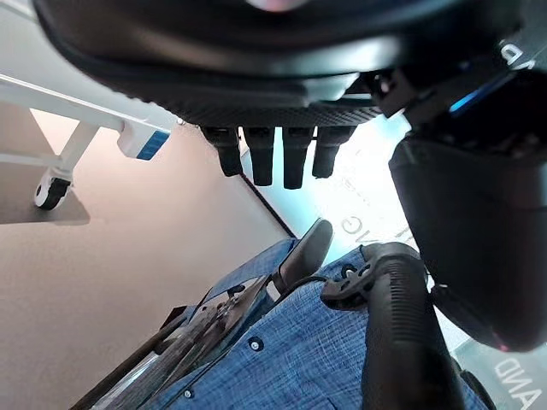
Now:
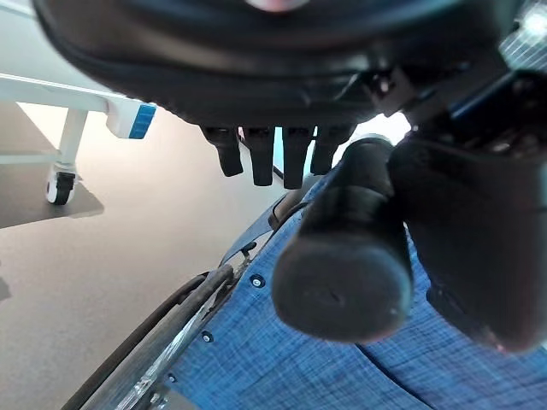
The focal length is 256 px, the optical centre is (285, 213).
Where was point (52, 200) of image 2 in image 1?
[40, 203]
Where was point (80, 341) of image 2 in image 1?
[38, 360]
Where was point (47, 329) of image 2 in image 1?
[7, 342]
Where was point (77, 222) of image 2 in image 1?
[60, 230]
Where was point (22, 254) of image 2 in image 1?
out of view
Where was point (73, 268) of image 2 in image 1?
[45, 279]
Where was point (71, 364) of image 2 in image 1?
[25, 384]
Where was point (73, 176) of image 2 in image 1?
[67, 183]
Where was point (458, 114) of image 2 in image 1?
on the gripper
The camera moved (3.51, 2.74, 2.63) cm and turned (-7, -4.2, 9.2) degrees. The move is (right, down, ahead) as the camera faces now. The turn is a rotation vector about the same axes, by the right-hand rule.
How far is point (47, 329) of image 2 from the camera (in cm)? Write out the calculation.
Match in image 1: (7, 342)
Lens distortion: too large to triangulate
Depth by eye ≈ 55.0 cm
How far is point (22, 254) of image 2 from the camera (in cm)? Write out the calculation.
Match in image 1: out of view, so can't triangulate
Depth by eye ≈ 62.0 cm
